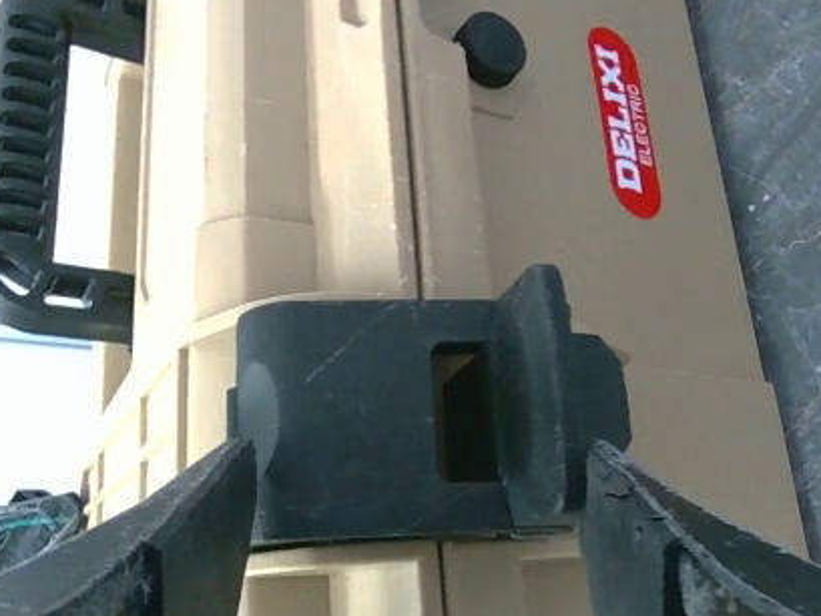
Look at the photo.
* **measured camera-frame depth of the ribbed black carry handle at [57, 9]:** 28.0 centimeters
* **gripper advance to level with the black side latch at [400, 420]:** 1.0 centimeters
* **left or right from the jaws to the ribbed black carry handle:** Left
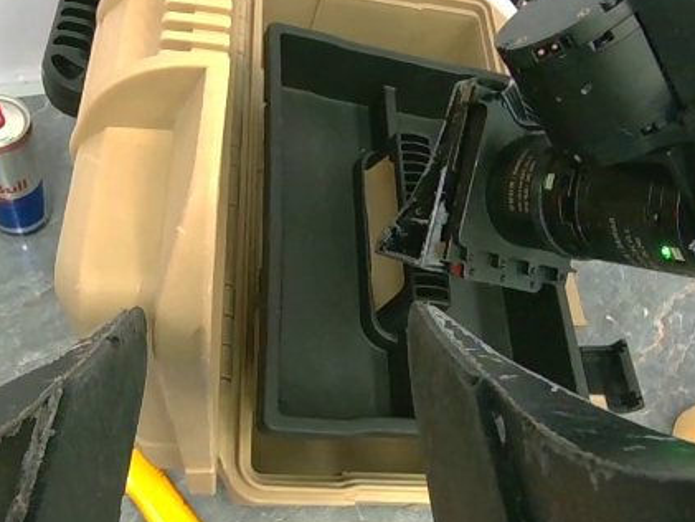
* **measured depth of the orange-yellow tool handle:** 47.3 centimeters
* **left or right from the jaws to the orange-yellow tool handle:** Left
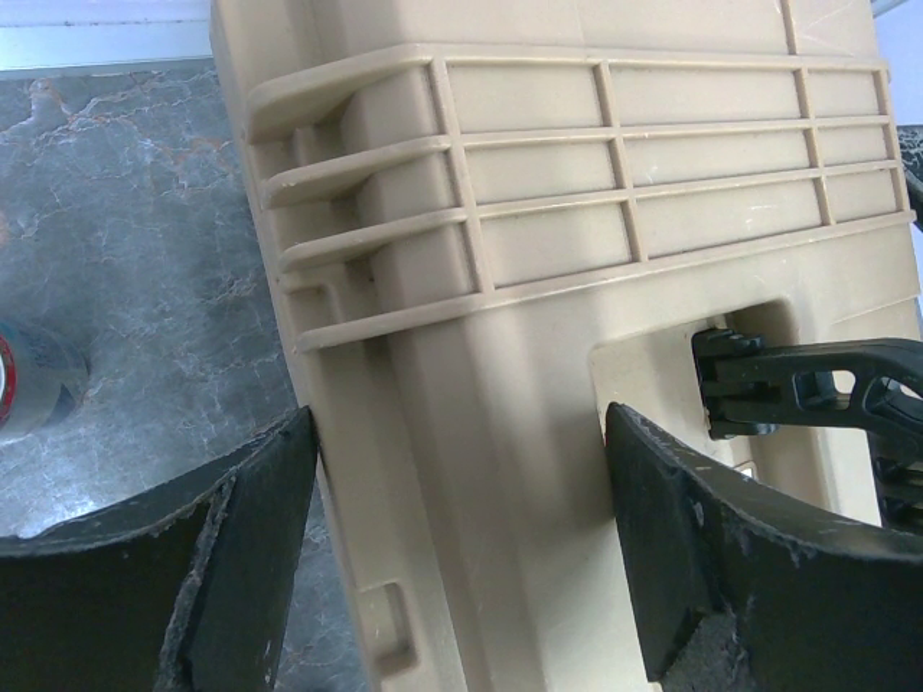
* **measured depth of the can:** 19.4 centimeters
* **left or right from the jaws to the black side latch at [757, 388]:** Right
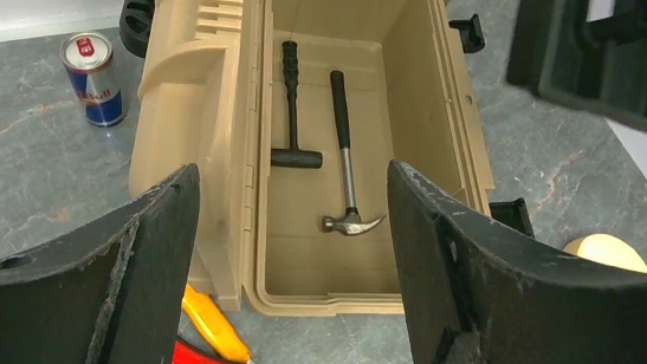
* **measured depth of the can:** 49.3 centimeters
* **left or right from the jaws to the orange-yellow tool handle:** Left
